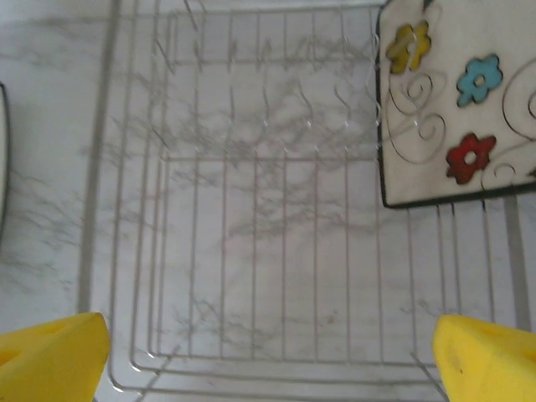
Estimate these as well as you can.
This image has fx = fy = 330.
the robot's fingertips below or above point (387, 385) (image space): above
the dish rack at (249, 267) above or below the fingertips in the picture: above
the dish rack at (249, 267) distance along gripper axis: 22 cm
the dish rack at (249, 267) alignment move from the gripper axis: 2 cm to the left, 13 cm down
